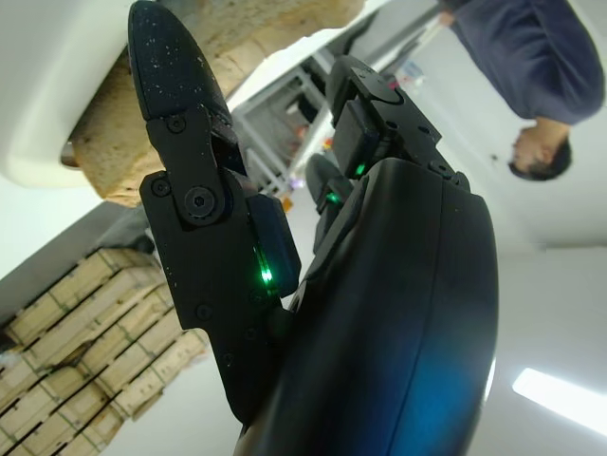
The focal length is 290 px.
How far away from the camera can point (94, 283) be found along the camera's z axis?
2.698m

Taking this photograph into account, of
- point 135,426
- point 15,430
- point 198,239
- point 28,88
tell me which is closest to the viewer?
point 198,239

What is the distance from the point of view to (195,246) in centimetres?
7.3

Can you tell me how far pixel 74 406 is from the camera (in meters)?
2.287

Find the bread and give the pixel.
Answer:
(123, 142)

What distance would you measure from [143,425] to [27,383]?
104.9cm

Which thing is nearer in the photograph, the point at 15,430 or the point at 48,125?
the point at 48,125

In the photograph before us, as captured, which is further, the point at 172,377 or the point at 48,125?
the point at 172,377

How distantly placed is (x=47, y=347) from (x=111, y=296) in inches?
23.40

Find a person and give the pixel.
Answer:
[531, 56]

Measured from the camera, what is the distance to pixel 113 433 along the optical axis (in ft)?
7.526

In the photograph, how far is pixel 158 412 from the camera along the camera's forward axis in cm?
275.1

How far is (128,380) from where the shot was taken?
101.32 inches

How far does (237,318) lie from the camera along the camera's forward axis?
0.071 metres

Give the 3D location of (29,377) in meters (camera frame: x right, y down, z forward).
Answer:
(-2.137, 1.229, 2.231)

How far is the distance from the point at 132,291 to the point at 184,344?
0.726 m

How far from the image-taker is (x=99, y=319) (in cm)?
259.0

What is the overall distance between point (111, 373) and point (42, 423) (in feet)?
1.833

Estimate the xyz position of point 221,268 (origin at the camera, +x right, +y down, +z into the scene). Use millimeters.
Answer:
(-19, 11, 73)
